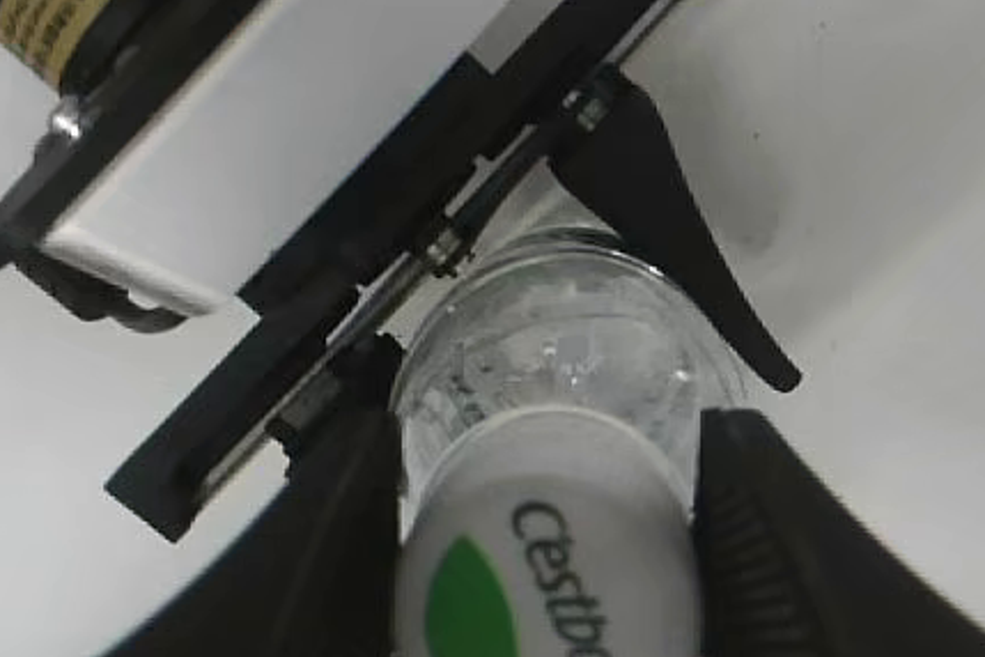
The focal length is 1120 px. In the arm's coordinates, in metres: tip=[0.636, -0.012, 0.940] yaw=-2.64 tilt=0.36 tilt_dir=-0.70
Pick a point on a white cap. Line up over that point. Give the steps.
White cap: pixel (545, 616)
Spot straight below the gripper: (553, 494)
Offset right in the picture ≈ 0.001 m
Offset up in the picture ≈ -0.006 m
Picture right, in the arm's axes = (cos(yaw), sin(yaw)) = (cos(-2.64), sin(-2.64)) = (-0.877, -0.481)
Picture up, in the arm's axes = (-sin(yaw), cos(yaw)) = (0.481, -0.877)
Move = offset right × picture right + offset up × picture up = 0.001 × (-0.877, -0.481) + (-0.006) × (0.481, -0.877) = (-0.004, 0.005) m
New position = tip + move = (0.636, -0.012) + (-0.004, 0.005) = (0.632, -0.007) m
Distance to move = √((-0.004)² + 0.005²) = 0.006 m
Lined up already (within 0.02 m)? 0.006 < 0.02, so yes
